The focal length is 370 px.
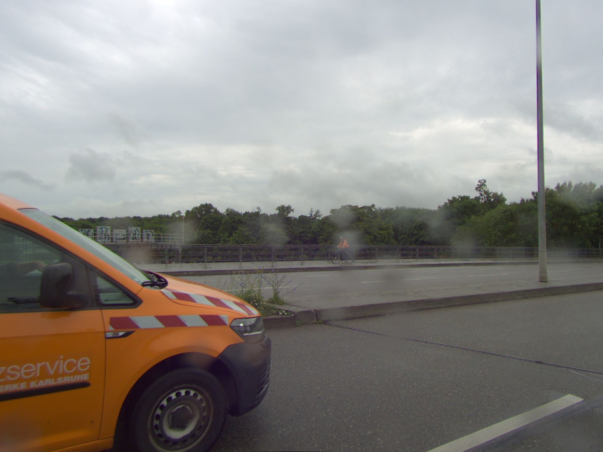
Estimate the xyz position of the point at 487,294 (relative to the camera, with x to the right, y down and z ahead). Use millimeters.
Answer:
(4308, 1530, 8658)

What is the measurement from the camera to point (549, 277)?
1099 cm

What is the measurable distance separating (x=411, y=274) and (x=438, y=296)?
724cm

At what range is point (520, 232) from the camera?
155 ft

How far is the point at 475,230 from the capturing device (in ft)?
204

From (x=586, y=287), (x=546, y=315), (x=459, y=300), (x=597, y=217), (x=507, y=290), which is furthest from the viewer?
(x=597, y=217)

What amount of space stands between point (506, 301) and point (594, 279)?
5858 millimetres

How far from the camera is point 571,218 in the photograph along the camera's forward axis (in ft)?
168

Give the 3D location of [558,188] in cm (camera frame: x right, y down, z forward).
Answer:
(3145, -435, 4612)

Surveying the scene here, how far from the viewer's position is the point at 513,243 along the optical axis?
146 ft

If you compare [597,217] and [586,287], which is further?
[597,217]

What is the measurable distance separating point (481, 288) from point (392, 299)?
2.79 m

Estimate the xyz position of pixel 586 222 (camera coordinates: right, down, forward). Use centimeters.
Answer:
(3293, -35, 4368)

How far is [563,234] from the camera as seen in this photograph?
45.5 m

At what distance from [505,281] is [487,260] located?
69.9 ft

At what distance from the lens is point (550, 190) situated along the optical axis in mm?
46884

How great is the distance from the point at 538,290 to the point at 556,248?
43.2 meters

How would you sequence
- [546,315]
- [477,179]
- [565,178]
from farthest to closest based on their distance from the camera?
[477,179]
[565,178]
[546,315]

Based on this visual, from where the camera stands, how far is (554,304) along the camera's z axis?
786 cm

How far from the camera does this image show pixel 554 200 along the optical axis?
45.0 metres

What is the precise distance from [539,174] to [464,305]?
6.30m

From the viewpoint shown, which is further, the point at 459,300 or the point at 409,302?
the point at 459,300

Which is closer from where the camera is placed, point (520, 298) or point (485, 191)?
point (520, 298)
